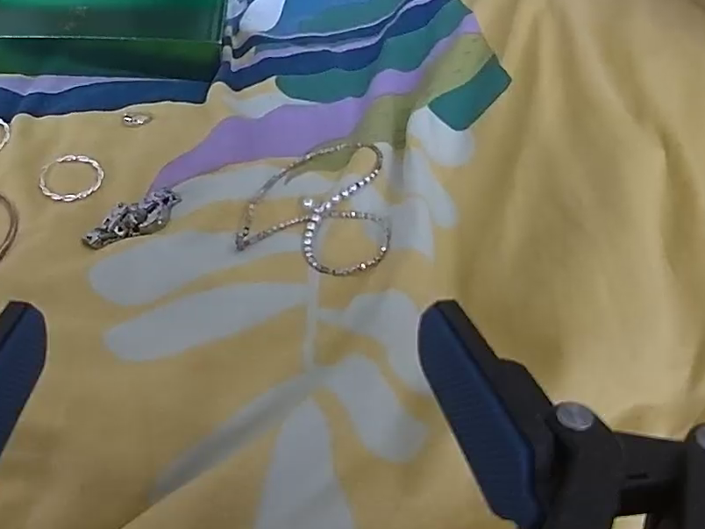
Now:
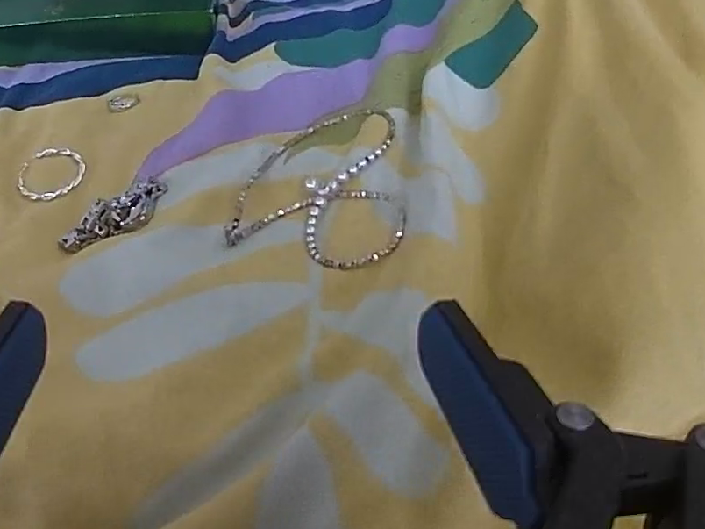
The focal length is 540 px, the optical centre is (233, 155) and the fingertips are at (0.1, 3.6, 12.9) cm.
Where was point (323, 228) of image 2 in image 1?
[318, 240]
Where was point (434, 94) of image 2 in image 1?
[417, 133]
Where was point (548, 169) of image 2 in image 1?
[512, 201]
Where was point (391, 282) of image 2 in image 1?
[378, 286]
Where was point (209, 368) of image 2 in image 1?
[224, 351]
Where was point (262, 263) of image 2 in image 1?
[268, 267]
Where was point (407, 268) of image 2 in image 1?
[392, 275]
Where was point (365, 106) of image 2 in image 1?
[356, 139]
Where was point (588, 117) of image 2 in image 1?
[549, 160]
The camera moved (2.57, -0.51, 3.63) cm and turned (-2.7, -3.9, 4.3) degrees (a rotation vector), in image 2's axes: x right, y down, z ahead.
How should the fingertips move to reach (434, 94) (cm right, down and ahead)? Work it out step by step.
In image 1: (417, 133)
Lens distortion: too large to triangulate
Depth: about 26.4 cm
Right of the camera: about 10.4 cm
Down from the camera: about -3.2 cm
From the fingertips = (right, down, depth) - fingertips = (10.4, -3.2, 26.4) - (0.1, 3.6, 12.9) = (10.3, -6.8, 13.5) cm
Between the fingers? no
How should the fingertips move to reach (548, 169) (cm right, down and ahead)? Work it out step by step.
In image 1: (512, 201)
Lens distortion: too large to triangulate
Depth: about 18.3 cm
Right of the camera: about 12.2 cm
Down from the camera: about 0.6 cm
From the fingertips = (right, down, depth) - fingertips = (12.2, 0.6, 18.3) - (0.1, 3.6, 12.9) = (12.1, -3.0, 5.4) cm
Between the fingers? no
